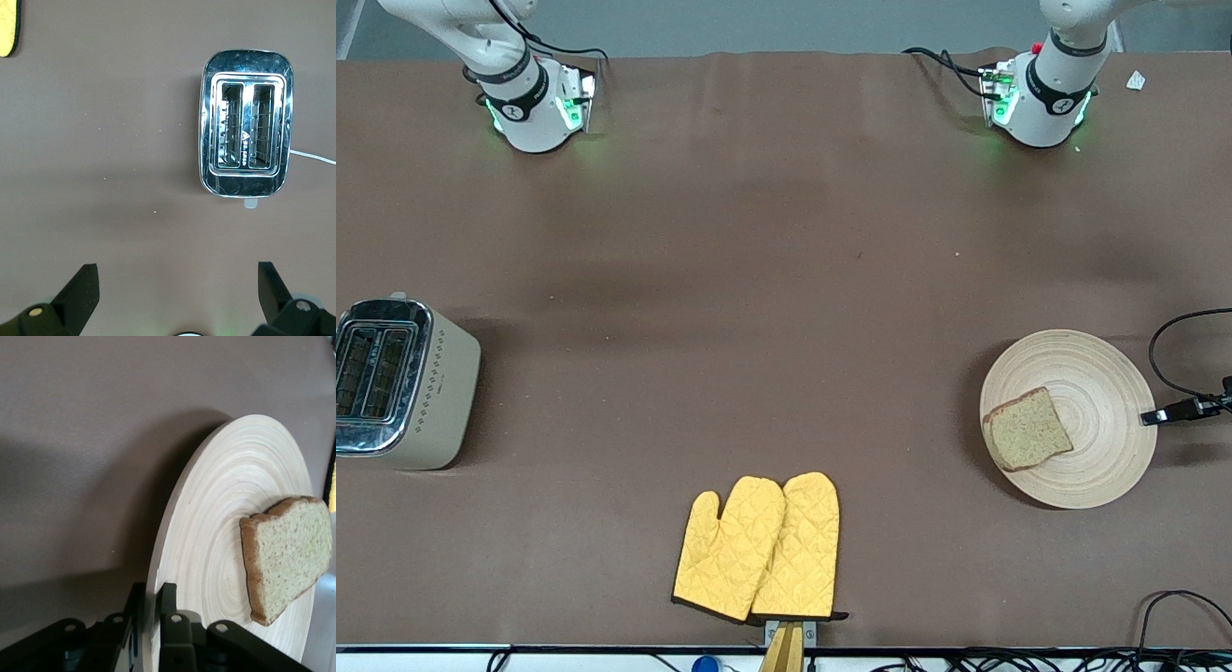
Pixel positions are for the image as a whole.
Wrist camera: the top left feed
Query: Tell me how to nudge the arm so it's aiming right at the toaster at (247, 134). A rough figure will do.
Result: 100 mm right, 84 mm up
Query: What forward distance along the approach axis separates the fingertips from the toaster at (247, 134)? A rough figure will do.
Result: 307 mm
